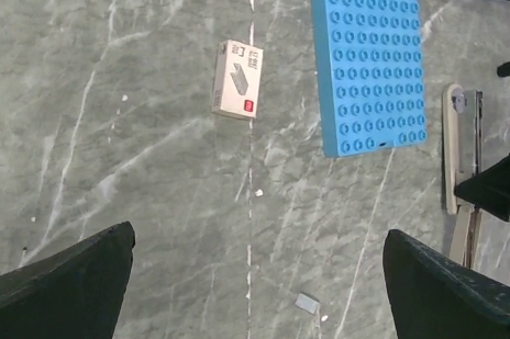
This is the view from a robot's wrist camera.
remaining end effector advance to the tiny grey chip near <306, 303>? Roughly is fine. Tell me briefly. 84 mm.
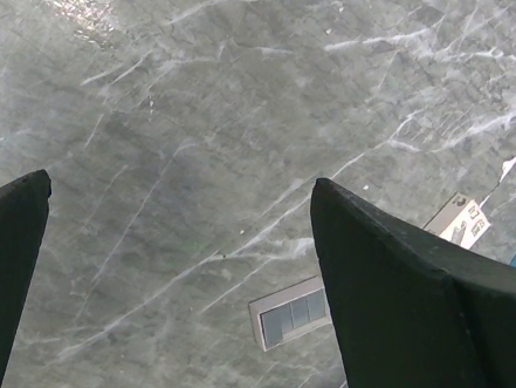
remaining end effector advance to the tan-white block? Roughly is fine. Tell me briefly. 82 mm.
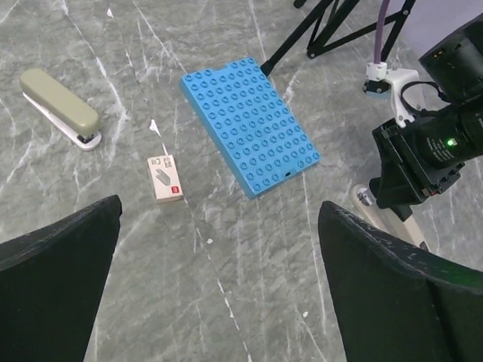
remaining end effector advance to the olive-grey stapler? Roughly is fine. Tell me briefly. 197 mm.
